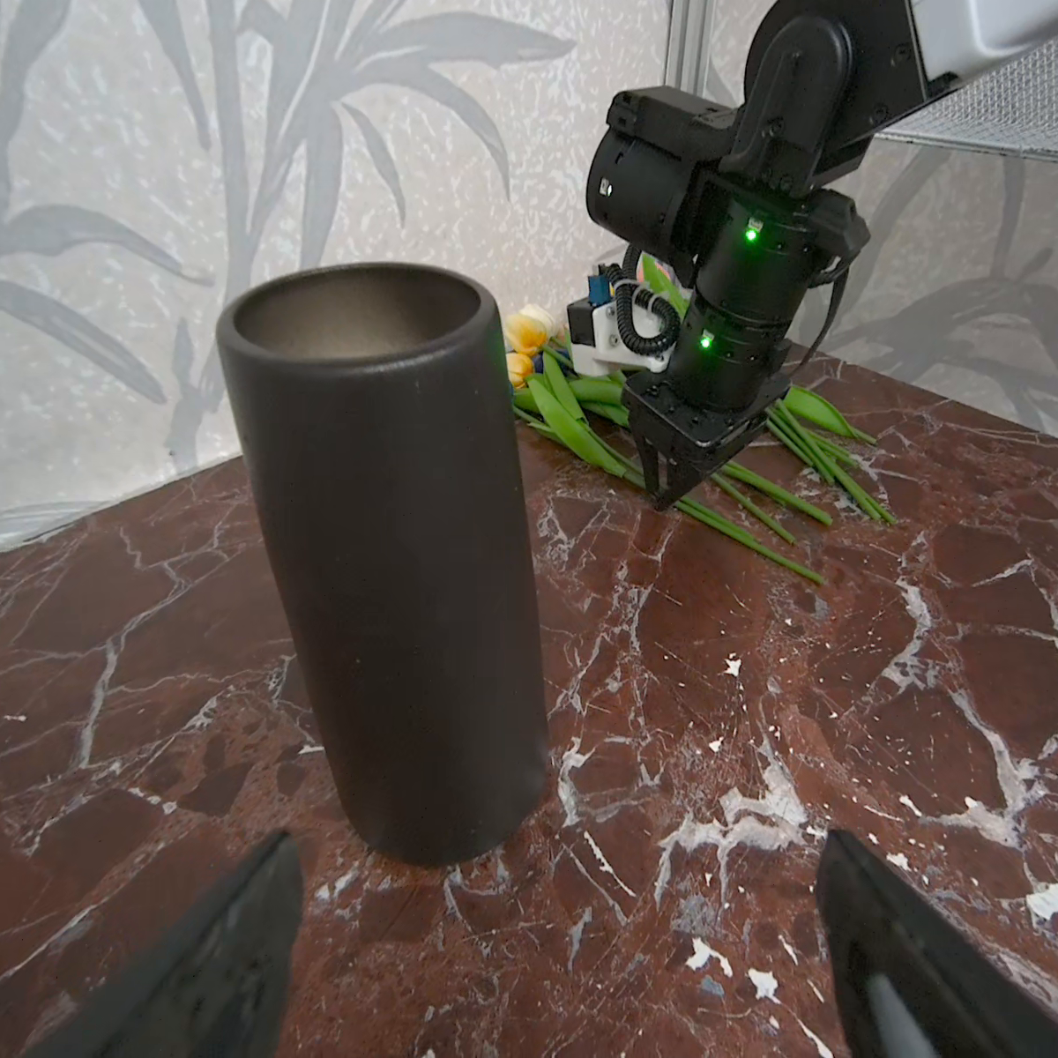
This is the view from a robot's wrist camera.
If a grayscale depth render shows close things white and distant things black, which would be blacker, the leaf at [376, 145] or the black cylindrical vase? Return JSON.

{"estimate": "the leaf"}

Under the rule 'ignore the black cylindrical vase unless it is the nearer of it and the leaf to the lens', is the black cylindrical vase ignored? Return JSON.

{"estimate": "no"}

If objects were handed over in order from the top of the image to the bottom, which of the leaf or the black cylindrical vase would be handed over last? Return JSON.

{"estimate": "the black cylindrical vase"}

